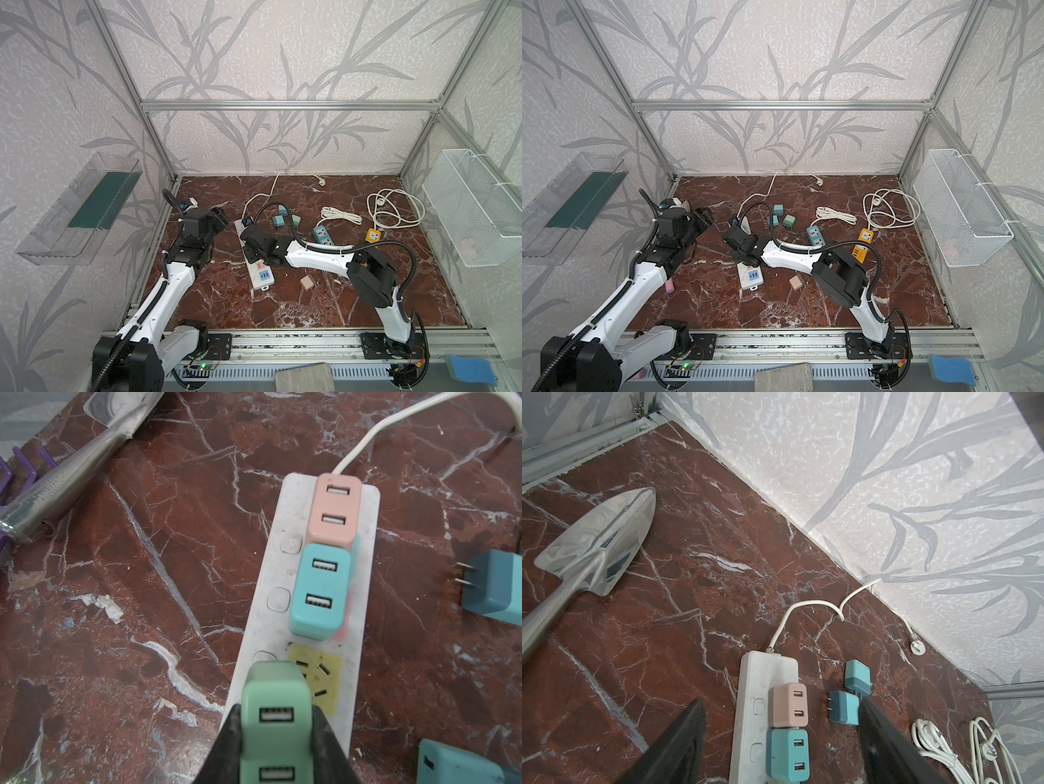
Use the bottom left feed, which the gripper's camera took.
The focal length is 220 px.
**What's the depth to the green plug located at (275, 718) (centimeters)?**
approximately 7.6 centimeters

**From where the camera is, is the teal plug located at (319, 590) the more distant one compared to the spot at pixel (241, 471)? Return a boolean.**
false

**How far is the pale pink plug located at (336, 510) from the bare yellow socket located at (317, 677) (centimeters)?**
approximately 9.4 centimeters

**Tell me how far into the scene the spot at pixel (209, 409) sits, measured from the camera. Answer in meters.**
approximately 0.258 meters

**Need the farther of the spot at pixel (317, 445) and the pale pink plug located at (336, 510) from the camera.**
the spot at pixel (317, 445)

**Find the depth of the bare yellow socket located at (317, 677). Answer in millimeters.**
approximately 137 millimeters

